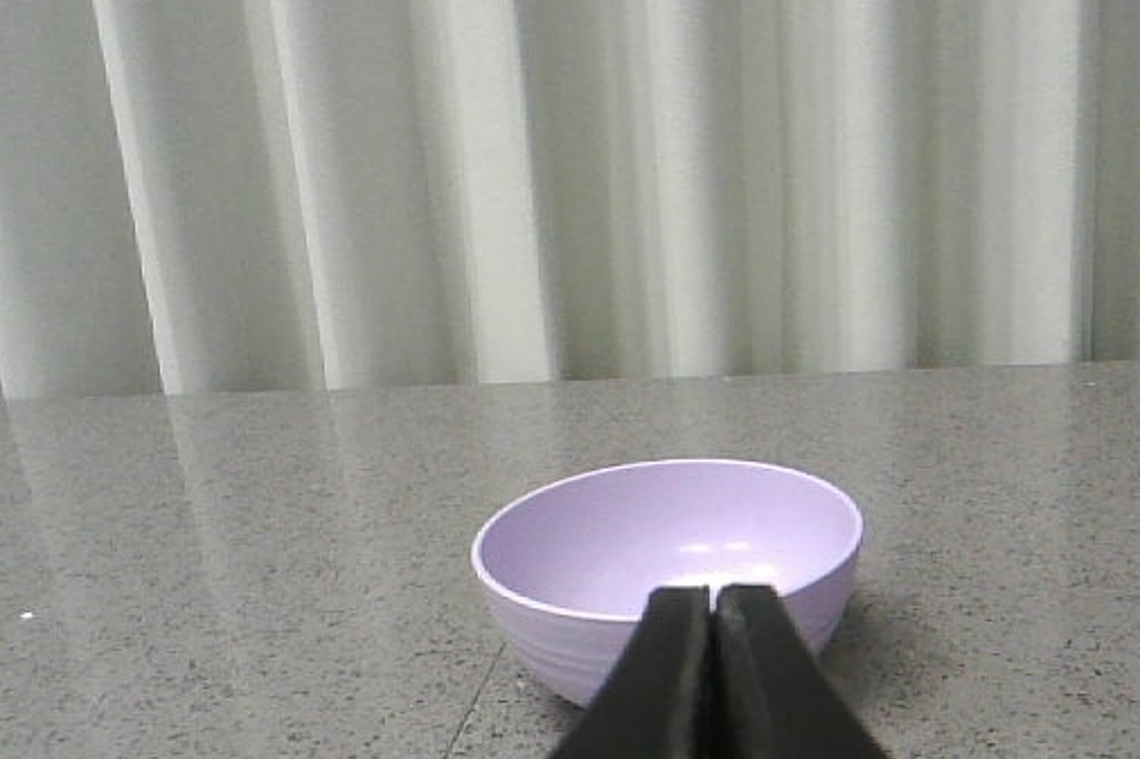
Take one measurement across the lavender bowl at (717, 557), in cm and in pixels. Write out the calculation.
Physical span ≈ 12.4 cm
Edges: (493, 610), (861, 524)
Span in the image = √((861 − 493)² + (610 − 524)²) = 378 px
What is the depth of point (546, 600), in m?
0.404
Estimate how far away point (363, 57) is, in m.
0.768
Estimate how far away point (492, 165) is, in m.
0.763
